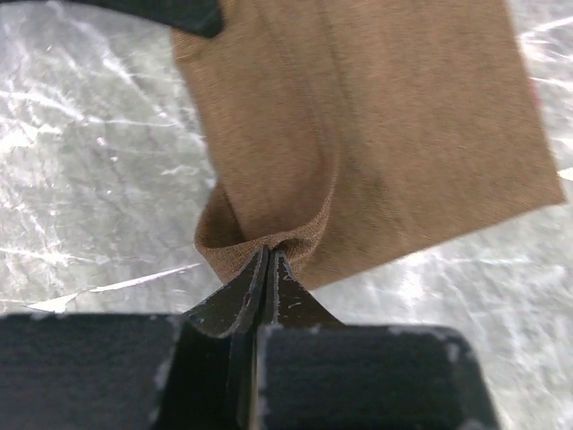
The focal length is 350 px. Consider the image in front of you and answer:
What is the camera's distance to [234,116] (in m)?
0.184

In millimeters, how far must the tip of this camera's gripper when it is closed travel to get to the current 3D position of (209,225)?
51

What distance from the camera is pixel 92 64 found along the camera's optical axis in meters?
0.187

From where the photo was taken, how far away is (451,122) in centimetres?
18.2

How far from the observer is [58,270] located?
195mm

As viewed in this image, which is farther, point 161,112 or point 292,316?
point 161,112

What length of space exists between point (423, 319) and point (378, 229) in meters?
0.060

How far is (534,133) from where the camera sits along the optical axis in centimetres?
18.4

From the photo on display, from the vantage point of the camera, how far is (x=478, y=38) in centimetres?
18.0

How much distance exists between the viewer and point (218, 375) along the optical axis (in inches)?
2.03

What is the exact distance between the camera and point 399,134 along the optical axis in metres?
0.183

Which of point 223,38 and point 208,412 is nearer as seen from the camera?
point 208,412

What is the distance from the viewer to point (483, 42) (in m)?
0.180

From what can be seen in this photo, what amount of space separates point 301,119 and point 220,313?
5.10 inches

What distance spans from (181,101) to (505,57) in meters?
0.173

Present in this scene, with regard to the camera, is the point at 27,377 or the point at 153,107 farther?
the point at 153,107

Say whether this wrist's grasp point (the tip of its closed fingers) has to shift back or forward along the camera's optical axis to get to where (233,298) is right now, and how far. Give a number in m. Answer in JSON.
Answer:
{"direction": "back", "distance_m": 0.058}

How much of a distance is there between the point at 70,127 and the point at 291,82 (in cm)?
12.2

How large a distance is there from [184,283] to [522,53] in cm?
22.3

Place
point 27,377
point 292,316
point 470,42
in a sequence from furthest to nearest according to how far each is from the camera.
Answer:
point 470,42
point 292,316
point 27,377

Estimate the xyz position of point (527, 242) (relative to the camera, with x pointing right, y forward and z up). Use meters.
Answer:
(0.136, 0.195, -0.014)

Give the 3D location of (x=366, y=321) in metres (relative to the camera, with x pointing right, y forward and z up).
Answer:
(0.046, 0.198, -0.059)

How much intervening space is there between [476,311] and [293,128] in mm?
146

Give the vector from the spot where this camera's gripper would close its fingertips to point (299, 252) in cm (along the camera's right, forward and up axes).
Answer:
(1.2, 0.8, 0.2)

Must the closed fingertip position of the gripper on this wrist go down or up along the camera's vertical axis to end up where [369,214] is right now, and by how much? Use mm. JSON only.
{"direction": "up", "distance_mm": 19}

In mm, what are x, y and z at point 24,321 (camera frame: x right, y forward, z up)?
(-26, 34, -10)

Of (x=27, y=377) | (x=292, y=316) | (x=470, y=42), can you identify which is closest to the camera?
(x=27, y=377)
